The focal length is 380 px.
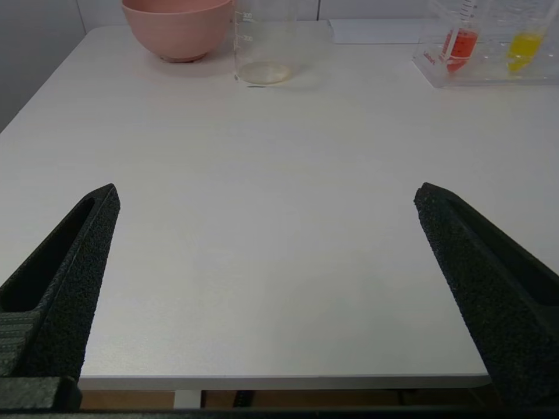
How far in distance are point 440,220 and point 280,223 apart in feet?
0.61

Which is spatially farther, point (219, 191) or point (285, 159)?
point (285, 159)

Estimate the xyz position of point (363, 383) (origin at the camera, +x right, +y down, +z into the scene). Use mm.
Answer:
(46, 98, 217)

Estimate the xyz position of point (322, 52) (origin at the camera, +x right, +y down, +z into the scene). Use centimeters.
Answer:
(5.7, -21.5, 51.9)

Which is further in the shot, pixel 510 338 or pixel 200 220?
pixel 200 220

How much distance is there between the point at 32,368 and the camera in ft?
0.21

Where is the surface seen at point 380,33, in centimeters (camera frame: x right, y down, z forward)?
(15.0, -26.4, 57.8)

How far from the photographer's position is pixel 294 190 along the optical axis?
1.059ft

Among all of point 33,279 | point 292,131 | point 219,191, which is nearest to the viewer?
point 33,279

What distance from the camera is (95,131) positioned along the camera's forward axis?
378 millimetres

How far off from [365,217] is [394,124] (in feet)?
0.47

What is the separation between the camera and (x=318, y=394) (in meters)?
0.22

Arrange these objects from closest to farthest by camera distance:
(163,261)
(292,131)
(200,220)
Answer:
(163,261), (200,220), (292,131)

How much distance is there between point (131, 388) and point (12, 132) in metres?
0.32

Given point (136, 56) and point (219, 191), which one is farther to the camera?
point (136, 56)

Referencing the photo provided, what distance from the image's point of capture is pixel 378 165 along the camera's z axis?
351 mm

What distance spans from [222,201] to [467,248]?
0.23 metres

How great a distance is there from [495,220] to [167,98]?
0.35 m

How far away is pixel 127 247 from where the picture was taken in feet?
0.89

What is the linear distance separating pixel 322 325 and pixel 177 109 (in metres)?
0.29

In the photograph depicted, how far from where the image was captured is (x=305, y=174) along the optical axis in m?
0.34

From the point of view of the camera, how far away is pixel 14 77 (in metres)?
0.64

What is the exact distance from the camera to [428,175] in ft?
1.13
